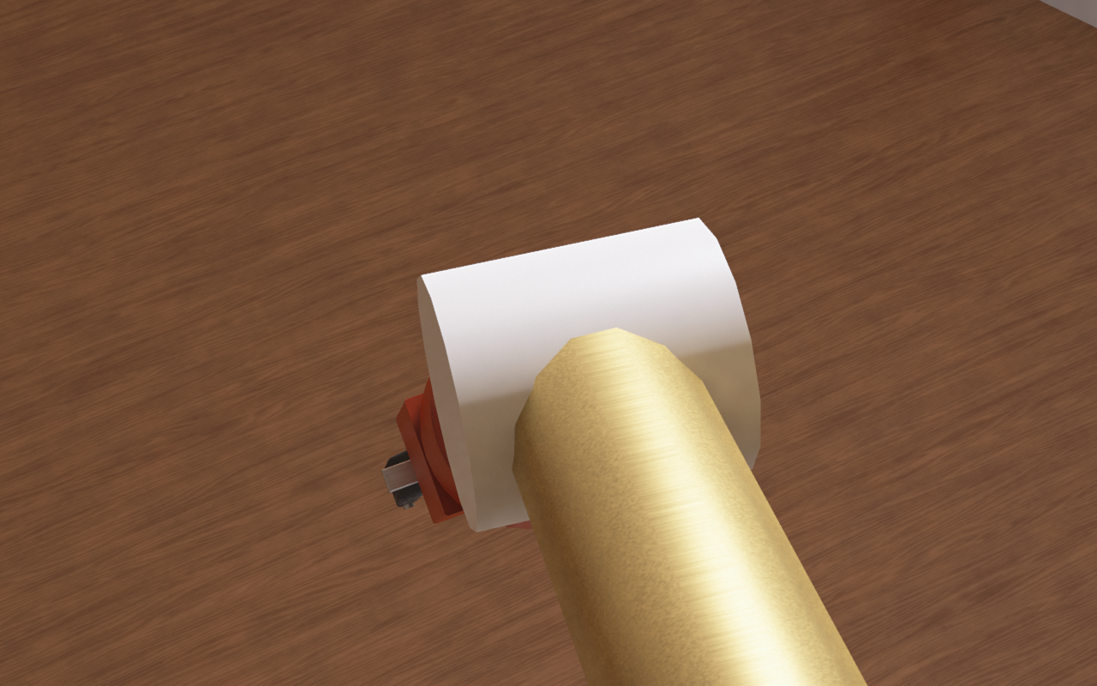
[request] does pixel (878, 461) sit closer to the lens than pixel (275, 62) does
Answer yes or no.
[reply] Yes.
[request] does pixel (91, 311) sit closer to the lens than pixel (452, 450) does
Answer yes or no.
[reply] No.
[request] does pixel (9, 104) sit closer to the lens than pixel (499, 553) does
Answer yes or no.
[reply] No.
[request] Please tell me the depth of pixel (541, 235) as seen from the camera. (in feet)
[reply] 7.7 feet.
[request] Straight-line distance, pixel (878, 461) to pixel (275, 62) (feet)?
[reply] 3.4 feet.
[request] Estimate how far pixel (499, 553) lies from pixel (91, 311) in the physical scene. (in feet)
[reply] 2.0 feet.
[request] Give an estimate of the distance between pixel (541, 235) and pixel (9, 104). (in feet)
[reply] 2.5 feet.
